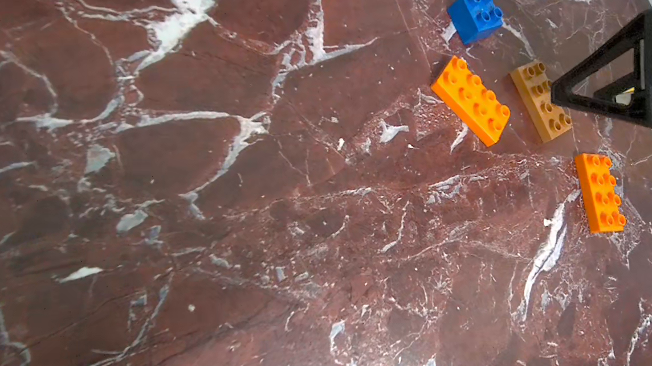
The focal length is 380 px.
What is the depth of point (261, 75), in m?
0.229
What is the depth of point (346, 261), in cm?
22.3
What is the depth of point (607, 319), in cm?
31.0
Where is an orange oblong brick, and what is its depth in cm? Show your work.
Location: (459, 88)
Edges: (443, 70), (502, 131)
Apparent size = sqrt((502 - 443)**2 + (131 - 70)**2) = 85 px
Physical size ~ 6.3 cm
Distance = focal length * physical size / apparent size = 380 * 6.3 / 85 = 28.2 cm
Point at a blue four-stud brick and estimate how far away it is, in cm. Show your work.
Location: (474, 12)
Edges: (454, 25), (496, 6)
Apparent size = sqrt((496 - 454)**2 + (25 - 6)**2) = 46 px
Physical size ~ 3.8 cm
Distance = focal length * physical size / apparent size = 380 * 3.8 / 46 = 31.4 cm
